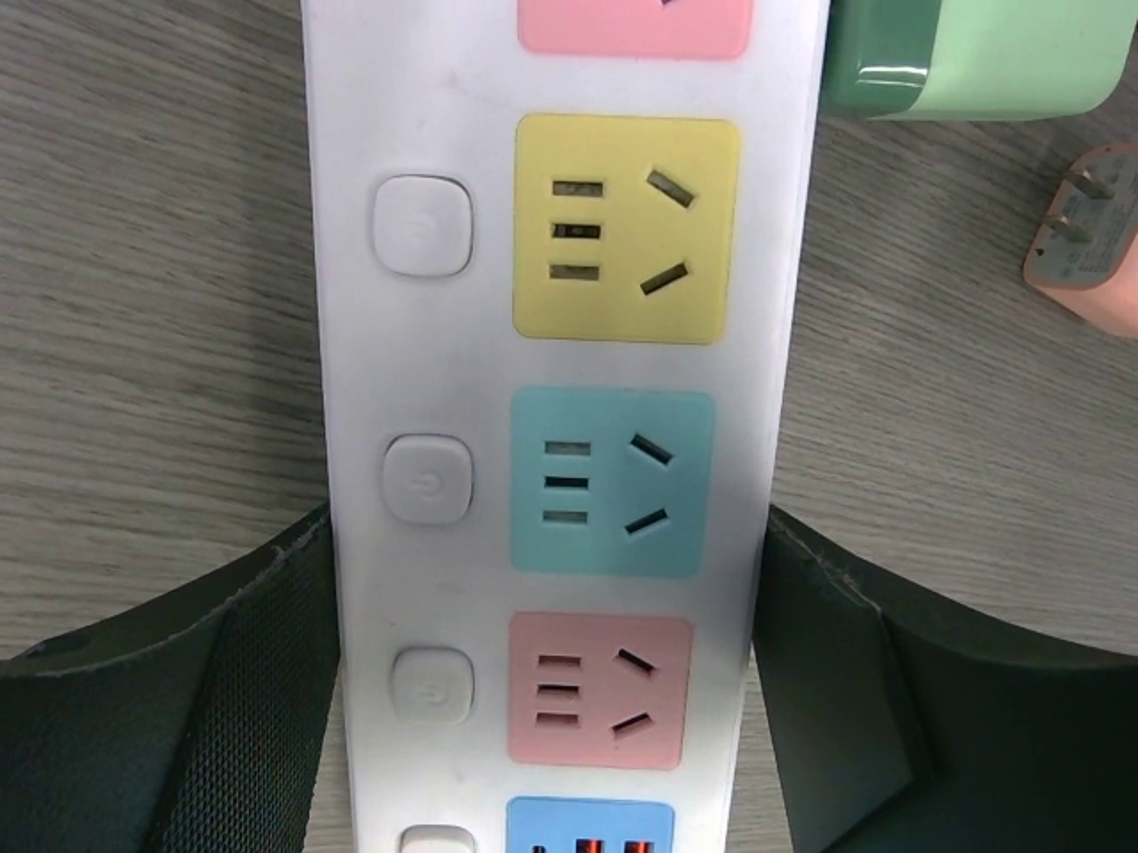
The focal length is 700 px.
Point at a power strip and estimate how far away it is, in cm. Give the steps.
Position in the image: (569, 356)
Opposite edges: (326, 426), (777, 426)
Size in the image = 777 - 326 = 451 px
Actual size ~ 7.5 cm
Distance = focal length * actual size / size in the image = 700 * 7.5 / 451 = 11.6 cm
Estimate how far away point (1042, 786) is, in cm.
6.1
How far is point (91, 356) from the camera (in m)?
0.126
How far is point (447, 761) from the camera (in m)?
0.136
